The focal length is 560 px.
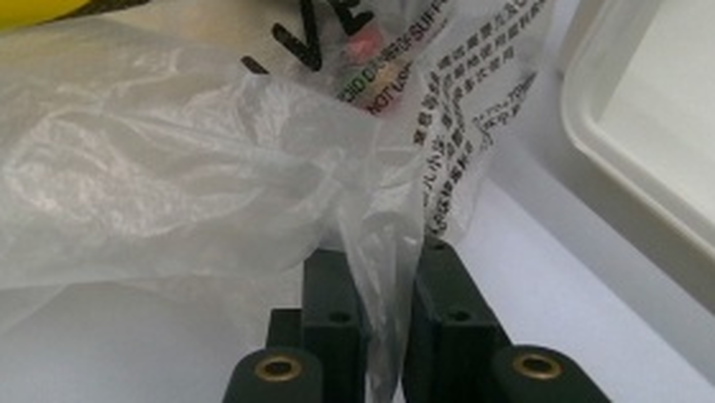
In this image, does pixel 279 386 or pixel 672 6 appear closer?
pixel 279 386

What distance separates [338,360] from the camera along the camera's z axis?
0.07m

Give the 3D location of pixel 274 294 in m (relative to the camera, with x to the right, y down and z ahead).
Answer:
(-0.019, 0.021, 0.125)

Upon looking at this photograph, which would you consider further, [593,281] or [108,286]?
[593,281]

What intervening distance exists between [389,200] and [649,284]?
0.09 metres

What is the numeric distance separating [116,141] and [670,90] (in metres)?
0.18

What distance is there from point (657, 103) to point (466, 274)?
0.485ft

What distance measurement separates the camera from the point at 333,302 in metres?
0.08

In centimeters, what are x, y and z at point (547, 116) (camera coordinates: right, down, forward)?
(6.3, -2.8, 19.0)

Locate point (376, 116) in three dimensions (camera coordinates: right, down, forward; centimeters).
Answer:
(0.4, -1.9, 12.4)

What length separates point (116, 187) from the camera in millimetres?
129

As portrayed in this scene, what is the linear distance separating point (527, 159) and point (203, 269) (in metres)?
0.11

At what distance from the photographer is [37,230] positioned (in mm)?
122

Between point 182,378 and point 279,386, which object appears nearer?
point 279,386

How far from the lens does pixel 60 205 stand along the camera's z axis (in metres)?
0.13

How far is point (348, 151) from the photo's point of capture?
11.7 cm

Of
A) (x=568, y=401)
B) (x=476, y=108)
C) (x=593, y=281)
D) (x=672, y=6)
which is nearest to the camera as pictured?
(x=568, y=401)

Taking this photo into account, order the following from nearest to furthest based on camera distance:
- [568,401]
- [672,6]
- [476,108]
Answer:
[568,401], [476,108], [672,6]

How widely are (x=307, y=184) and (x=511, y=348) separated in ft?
0.19

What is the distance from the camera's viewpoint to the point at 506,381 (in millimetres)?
66

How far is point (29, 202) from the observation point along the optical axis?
12.5cm

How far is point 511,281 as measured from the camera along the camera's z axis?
149mm

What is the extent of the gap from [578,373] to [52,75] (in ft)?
0.44
